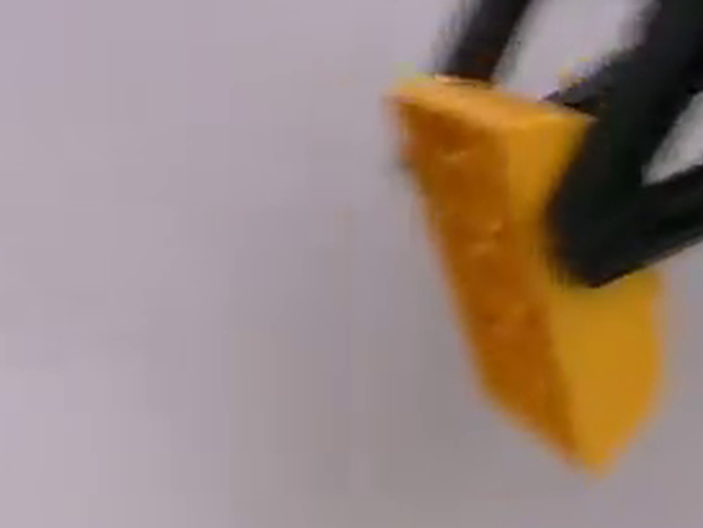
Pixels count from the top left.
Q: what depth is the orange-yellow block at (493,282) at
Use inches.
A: 6
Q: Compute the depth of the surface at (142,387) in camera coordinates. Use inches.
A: 11
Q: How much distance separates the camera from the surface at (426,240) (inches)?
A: 13
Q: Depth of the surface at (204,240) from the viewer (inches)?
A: 13
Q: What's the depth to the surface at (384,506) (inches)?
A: 11
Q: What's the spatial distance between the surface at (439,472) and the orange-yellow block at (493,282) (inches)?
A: 6
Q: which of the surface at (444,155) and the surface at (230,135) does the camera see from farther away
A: surface at (230,135)
